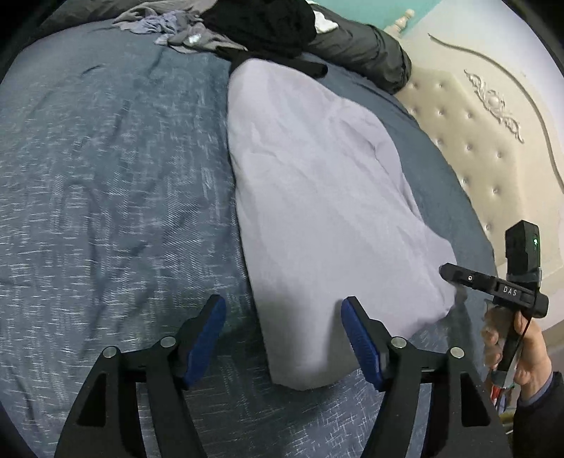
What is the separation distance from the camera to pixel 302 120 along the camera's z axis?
190 mm

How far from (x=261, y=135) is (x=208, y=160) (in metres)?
0.048

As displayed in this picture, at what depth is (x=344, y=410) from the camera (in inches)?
5.28

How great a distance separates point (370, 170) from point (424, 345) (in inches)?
7.89

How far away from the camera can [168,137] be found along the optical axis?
0.160 metres

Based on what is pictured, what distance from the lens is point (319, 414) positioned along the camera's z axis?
0.126 metres

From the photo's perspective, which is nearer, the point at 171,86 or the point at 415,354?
the point at 415,354

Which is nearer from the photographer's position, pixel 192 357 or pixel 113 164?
pixel 192 357

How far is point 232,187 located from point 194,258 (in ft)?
0.219

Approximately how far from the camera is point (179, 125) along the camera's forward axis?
170mm

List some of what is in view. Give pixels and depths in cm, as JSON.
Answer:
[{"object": "lilac garment", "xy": [317, 197], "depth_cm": 15.3}]

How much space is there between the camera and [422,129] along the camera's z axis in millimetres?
653

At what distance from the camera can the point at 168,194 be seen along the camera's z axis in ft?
0.474

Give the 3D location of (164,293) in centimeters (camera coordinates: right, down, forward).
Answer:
(-7.5, 3.3, 12.1)

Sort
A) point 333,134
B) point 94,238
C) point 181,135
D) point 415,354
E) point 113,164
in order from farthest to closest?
point 333,134 → point 181,135 → point 113,164 → point 94,238 → point 415,354

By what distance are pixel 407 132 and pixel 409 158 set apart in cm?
20.4

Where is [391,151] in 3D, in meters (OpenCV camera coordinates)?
(0.137, -0.112, 0.232)

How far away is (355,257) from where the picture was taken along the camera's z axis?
14.7 cm
